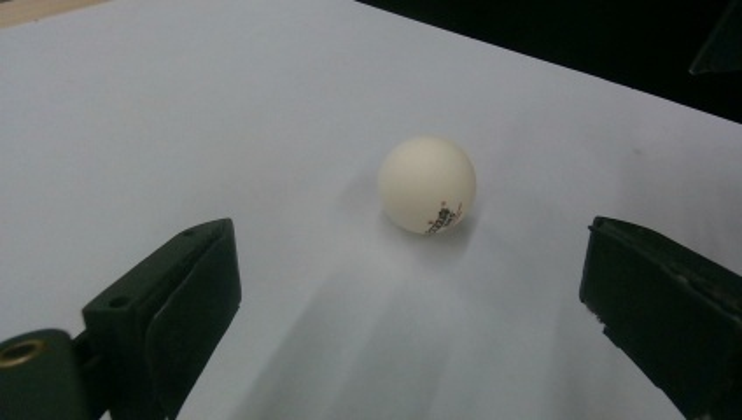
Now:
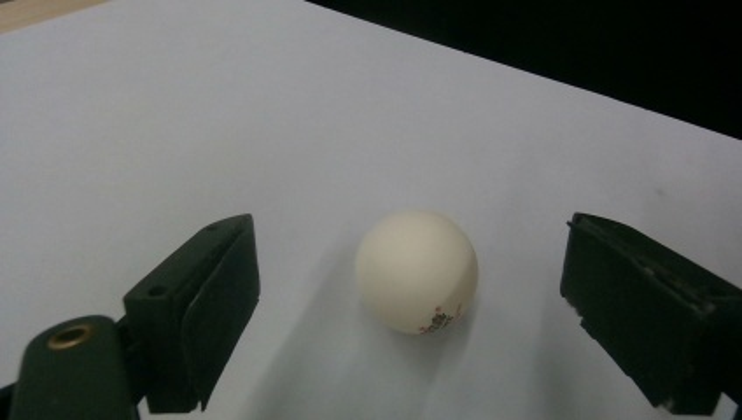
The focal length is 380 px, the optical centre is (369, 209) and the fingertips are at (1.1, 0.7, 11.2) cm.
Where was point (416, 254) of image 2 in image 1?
[427, 161]
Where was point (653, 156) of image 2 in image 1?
[634, 125]
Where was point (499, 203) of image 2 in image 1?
[498, 155]
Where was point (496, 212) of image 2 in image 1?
[495, 161]
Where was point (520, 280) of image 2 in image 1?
[513, 210]
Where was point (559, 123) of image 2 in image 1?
[553, 97]
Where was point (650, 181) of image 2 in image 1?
[629, 143]
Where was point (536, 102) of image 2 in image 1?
[534, 80]
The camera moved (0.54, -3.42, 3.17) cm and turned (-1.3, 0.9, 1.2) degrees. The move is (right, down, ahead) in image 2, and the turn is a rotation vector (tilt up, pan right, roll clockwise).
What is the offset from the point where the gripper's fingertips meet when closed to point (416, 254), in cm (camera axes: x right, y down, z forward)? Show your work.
In image 1: (427, 161)
Lens distortion: small
Corrected for the turn = (427, 161) rotated by (1.3, -0.9, -1.2) degrees = (420, 151)
Parallax in y = 151 − 254 = -103 px
Pixels from centre = 151 − 209 = -58 px
Depth = (focal length × move down − pixels from centre × move ahead) ÷ parallax = (380 × (-3.42) − (-58) × 3.17) ÷ (-103) = (-1299.6 − (-183.86)) ÷ (-103) = -1115.74 ÷ (-103) = 10.8 cm
Right of the camera = (x − centre x) × depth ÷ focal length = (416 − 369) × 10.8 ÷ 380 = 1.3 cm
Down from the camera = (y − centre y) × depth ÷ focal length = (254 − 209) × 10.8 ÷ 380 = 1.3 cm
Offset = (right, down, depth) − fingertips = (1.3, 1.3, 10.8) − (1.1, 0.7, 11.2) = (0.2, 0.6, -0.4) cm
Between the fingers? yes
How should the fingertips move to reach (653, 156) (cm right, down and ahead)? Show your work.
In image 1: (634, 125)
Lens distortion: small
Corrected for the turn = (634, 125) rotated by (1.3, -0.9, -1.2) degrees = (625, 111)
Parallax in y = 111 − 156 = -45 px
Pixels from centre = 111 − 209 = -98 px
Depth = (focal length × move down − pixels from centre × move ahead) ÷ parallax = (380 × (-3.42) − (-98) × 3.17) ÷ (-45) = (-1299.6 − (-310.66)) ÷ (-45) = -988.94 ÷ (-45) = 22.0 cm
Right of the camera ≈ 16.6 cm
Down from the camera ≈ -3.1 cm
Offset = (right, down, depth) − fingertips = (16.6, -3.1, 22.0) − (1.1, 0.7, 11.2) = (15.5, -3.8, 10.8) cm
Between the fingers? no
